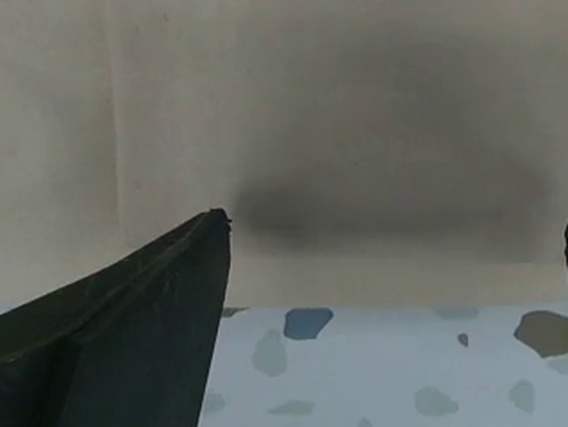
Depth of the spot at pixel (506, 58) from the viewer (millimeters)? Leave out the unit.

144

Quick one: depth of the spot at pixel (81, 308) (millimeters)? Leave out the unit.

98

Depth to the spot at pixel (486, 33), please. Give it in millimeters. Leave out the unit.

142

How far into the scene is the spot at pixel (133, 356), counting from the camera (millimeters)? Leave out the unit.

103

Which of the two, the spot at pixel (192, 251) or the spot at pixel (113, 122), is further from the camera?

spot at pixel (113, 122)

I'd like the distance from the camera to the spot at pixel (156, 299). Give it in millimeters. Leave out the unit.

111

